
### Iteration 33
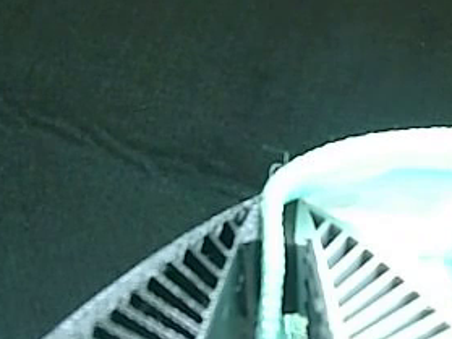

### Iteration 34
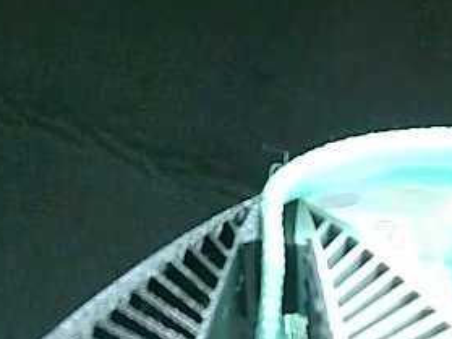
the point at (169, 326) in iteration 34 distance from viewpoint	4.1 inches
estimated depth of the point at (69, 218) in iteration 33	12.3 inches
